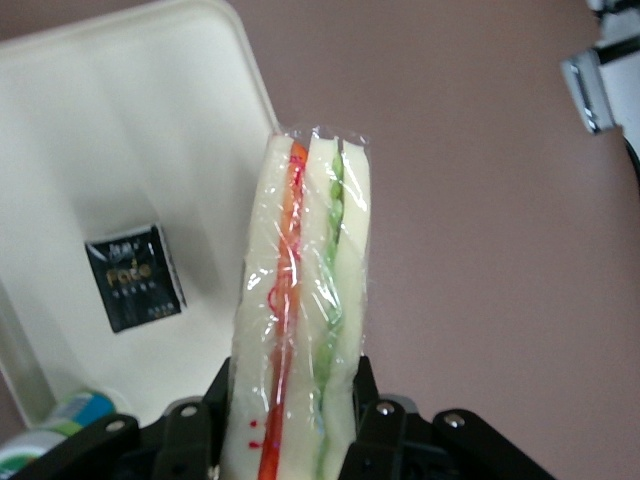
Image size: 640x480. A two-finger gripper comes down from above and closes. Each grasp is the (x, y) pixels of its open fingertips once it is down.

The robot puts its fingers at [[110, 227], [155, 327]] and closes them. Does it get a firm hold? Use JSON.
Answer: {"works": true}

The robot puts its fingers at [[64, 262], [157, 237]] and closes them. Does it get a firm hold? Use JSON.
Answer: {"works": false, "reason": "finger_hits_object"}

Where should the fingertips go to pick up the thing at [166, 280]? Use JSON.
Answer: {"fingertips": [[94, 289], [189, 262]]}

